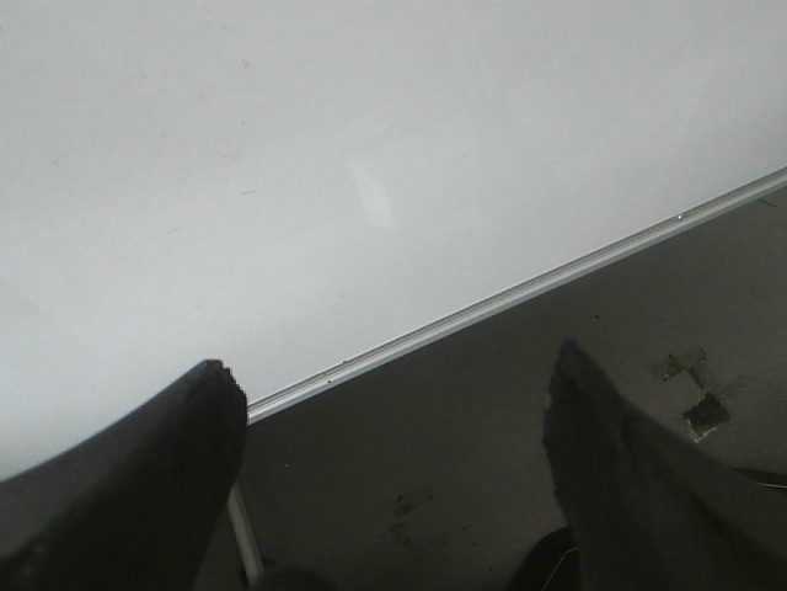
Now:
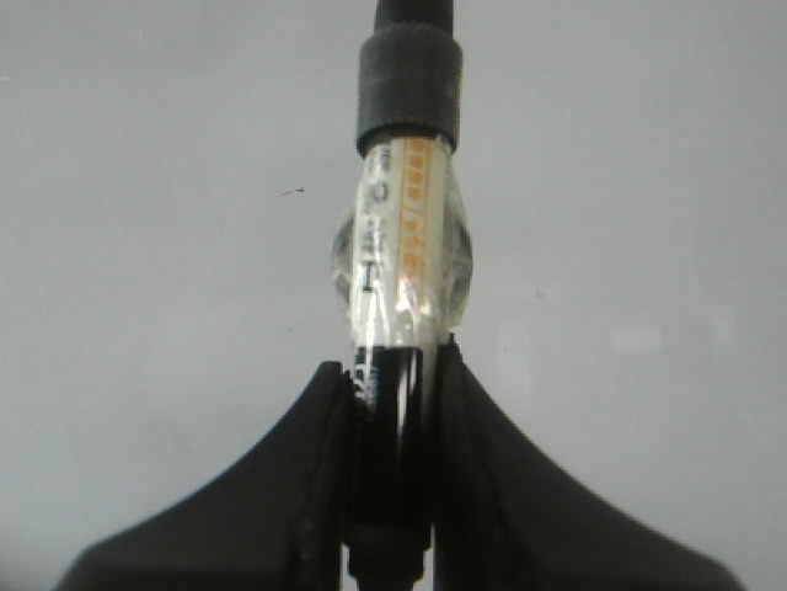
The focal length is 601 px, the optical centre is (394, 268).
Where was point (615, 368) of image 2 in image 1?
[334, 106]
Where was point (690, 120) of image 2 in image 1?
out of view
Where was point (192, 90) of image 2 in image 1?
out of view
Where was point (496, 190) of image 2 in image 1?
out of view
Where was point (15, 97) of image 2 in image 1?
out of view
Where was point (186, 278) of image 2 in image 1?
out of view
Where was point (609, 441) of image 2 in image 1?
[358, 170]
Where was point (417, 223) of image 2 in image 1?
out of view
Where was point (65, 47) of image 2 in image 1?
out of view
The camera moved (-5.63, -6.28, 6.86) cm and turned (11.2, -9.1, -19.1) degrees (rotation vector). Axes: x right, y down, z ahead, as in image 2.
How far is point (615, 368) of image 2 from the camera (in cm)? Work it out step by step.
Same point in image 1: (334, 106)
Lens distortion: small
Corrected for the turn = (334, 106) rotated by (-11.2, 9.1, 19.1) degrees = (464, 230)
Shift in x = 464 - 615 = -151 px
Pixels from centre = 464 - 394 = 70 px
Depth = (focal length * move right - pixels from centre * move ahead) / shift = (601 * (-5.63) - 70 * 6.86) / (-151) = (-3383.63 - 480.2) / (-151) = -3863.83 / (-151) = 25.6 cm
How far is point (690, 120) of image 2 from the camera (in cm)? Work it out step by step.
Same point in image 1: out of view, so can't triangulate
Estimated depth ≈ 21.1 cm
